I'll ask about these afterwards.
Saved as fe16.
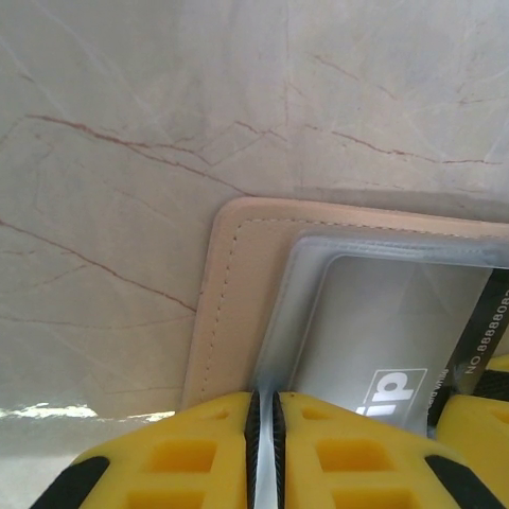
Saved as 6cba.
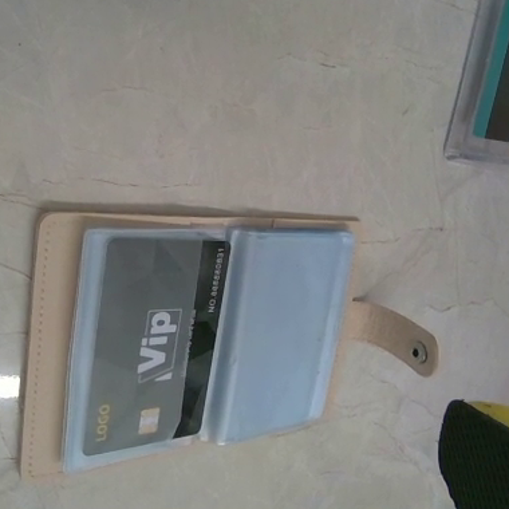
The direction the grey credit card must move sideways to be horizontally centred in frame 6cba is right.
